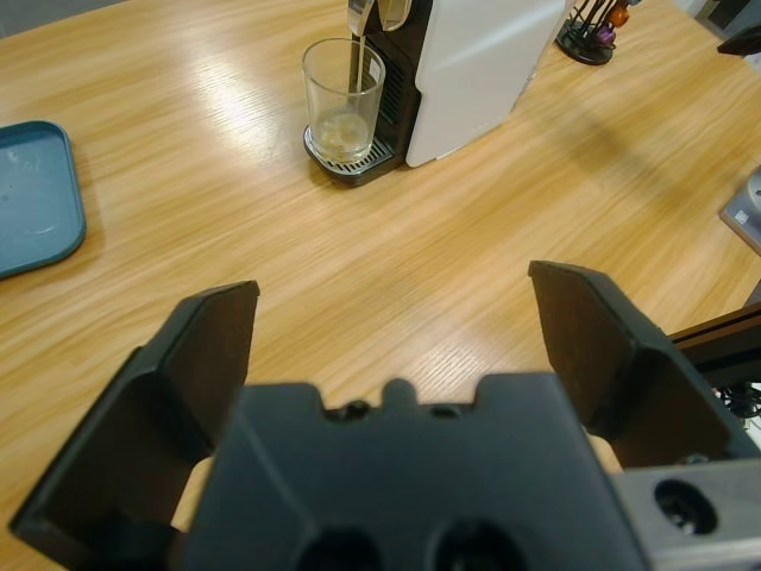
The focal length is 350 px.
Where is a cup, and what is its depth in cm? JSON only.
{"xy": [350, 121], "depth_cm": 32.3}
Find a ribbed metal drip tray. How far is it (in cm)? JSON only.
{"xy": [382, 154], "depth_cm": 38.5}
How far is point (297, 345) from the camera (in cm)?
31.8
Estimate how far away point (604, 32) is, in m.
0.55
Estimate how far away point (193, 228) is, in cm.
34.2
